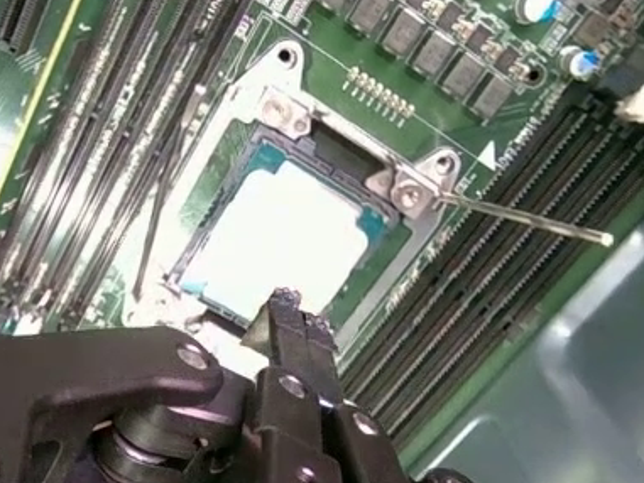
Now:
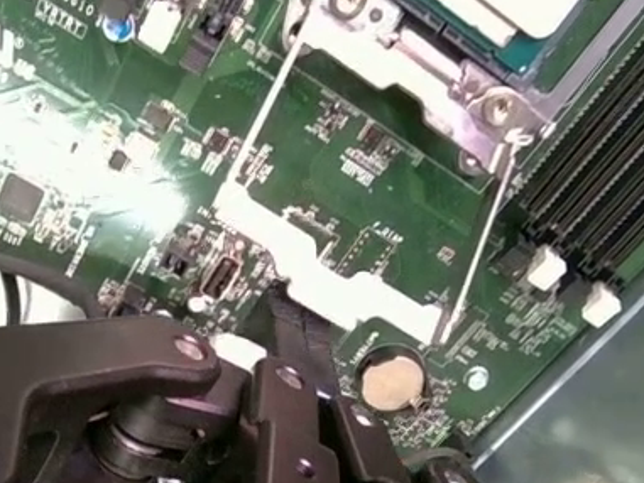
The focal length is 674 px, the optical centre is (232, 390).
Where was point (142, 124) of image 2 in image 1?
hidden
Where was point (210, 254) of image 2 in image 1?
hidden
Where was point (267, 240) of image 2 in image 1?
out of view
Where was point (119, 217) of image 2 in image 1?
hidden
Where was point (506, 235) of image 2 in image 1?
hidden
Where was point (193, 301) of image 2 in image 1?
out of view
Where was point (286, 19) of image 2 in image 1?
[124, 311]
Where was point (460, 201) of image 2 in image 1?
hidden
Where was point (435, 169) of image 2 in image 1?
hidden
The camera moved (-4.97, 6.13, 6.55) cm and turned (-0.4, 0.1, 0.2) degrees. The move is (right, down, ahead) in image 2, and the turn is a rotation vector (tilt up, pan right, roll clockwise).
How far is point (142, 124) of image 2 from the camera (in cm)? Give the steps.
Same point in image 1: hidden, so can't triangulate
Estimated depth ≈ 17.5 cm
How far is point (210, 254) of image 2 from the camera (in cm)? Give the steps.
Same point in image 1: hidden, so can't triangulate
Estimated depth ≈ 19.1 cm
